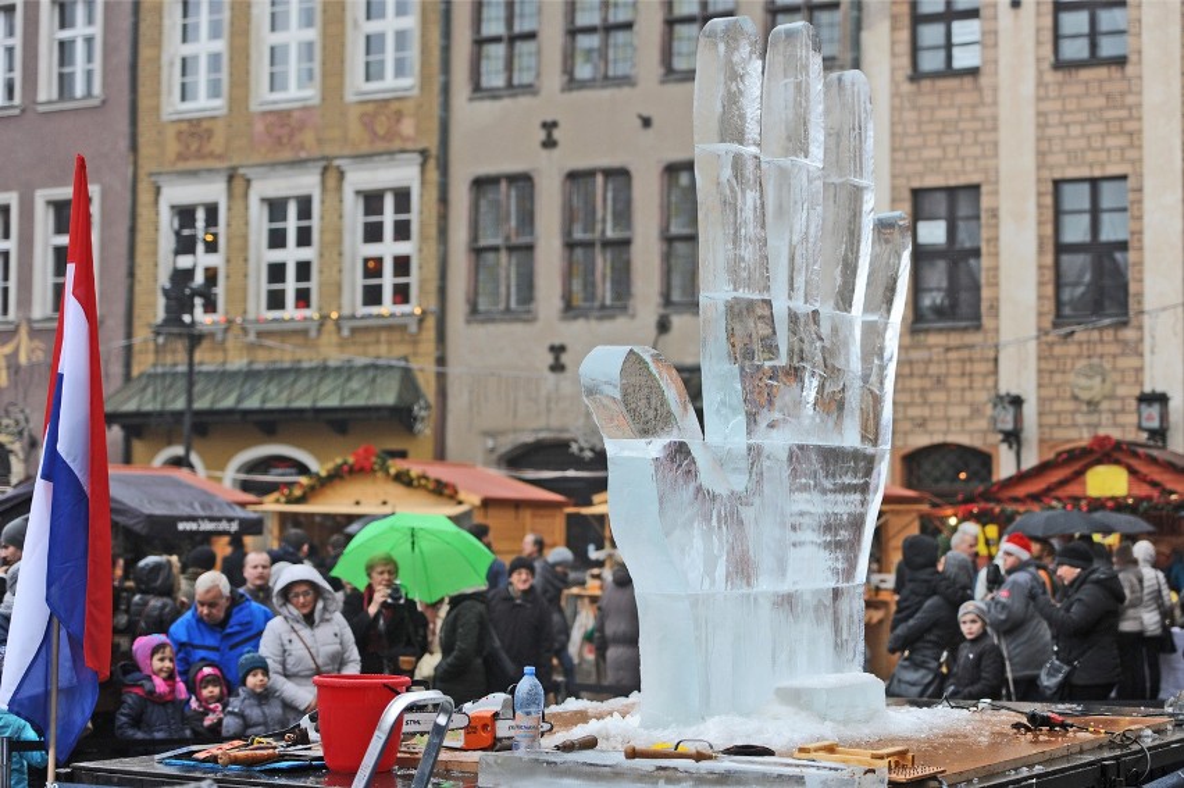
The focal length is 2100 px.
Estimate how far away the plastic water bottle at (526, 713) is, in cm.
724.6
